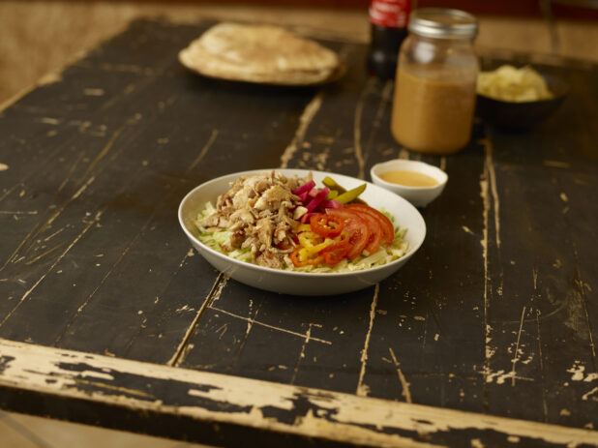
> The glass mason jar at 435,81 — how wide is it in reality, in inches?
That'd be about 3.7 inches.
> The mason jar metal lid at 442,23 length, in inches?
Looks like 3.1 inches.
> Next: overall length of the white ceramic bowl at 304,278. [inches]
Approximately 8.6 inches.
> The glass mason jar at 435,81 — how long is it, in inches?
I'd put the glass mason jar at 435,81 at 6.8 inches.
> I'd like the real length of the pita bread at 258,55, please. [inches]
Probably 8.5 inches.
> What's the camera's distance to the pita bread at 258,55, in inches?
The depth is 50.9 inches.
